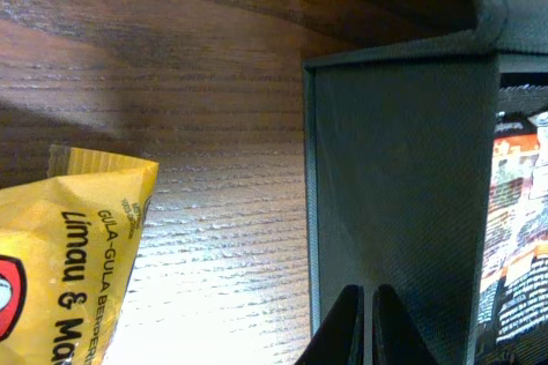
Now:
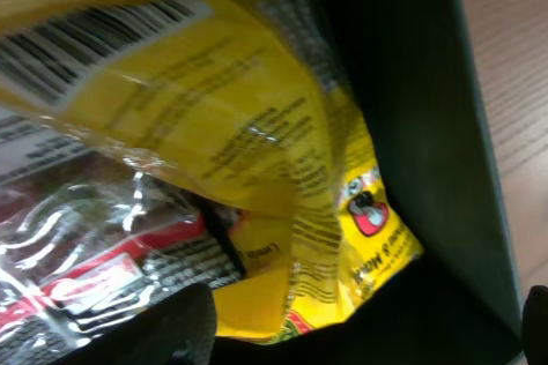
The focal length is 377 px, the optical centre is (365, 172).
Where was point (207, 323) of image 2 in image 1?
on the gripper
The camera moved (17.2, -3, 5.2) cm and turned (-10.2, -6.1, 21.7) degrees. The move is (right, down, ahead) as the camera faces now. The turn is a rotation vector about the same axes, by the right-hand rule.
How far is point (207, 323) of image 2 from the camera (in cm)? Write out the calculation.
Same point in image 1: it moves with the camera, so can't triangulate
Depth ≈ 9.3 cm
